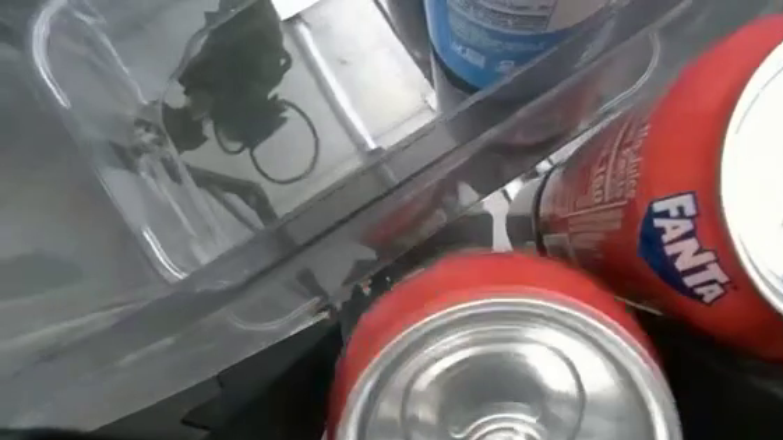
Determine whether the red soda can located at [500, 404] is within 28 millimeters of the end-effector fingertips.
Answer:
No.
